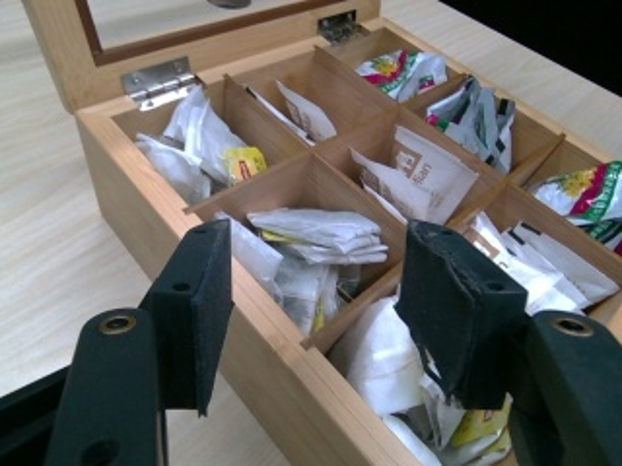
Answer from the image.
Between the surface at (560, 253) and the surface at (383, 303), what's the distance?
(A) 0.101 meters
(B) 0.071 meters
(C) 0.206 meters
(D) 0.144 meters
(A)
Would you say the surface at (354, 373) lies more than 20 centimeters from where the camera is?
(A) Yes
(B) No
(B)
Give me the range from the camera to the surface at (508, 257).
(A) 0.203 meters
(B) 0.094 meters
(A)
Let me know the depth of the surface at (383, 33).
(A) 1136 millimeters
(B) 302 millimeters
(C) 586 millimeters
(B)
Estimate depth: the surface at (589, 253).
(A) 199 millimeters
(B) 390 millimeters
(A)
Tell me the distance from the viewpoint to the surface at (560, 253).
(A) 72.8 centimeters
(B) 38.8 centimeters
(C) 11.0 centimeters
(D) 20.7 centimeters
(D)
